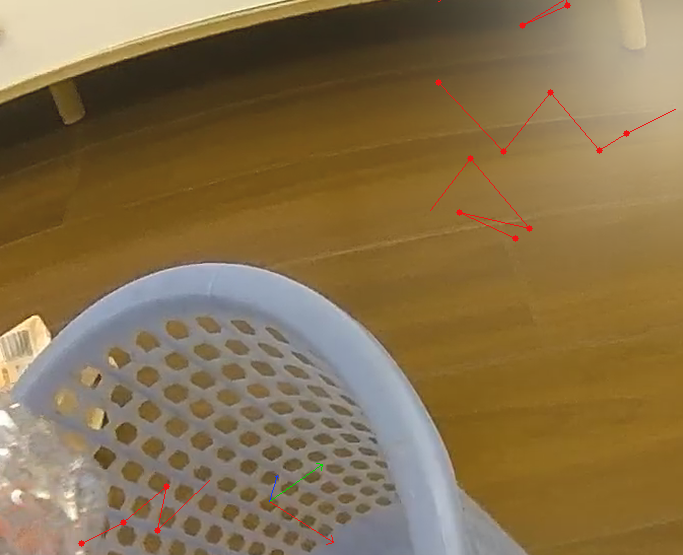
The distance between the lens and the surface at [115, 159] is 79 cm.
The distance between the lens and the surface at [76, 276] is 66 cm.
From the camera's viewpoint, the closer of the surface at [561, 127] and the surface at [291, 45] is the surface at [561, 127].
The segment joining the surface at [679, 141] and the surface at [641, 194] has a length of 10 cm.
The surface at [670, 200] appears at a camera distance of 59 cm.
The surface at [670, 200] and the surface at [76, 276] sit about 51 cm from each other.
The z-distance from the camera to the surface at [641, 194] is 60 cm.
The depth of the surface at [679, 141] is 65 cm.
